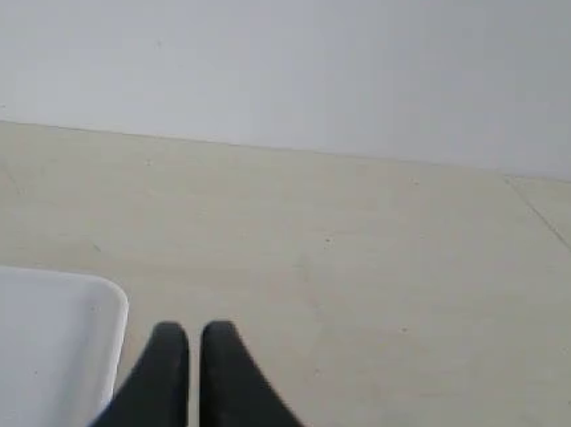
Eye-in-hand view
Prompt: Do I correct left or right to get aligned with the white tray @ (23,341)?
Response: Left.

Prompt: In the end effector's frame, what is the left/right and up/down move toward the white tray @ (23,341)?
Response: Left by 11 centimeters / down by 15 centimeters.

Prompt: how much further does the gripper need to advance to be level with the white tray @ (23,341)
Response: 24 centimeters.

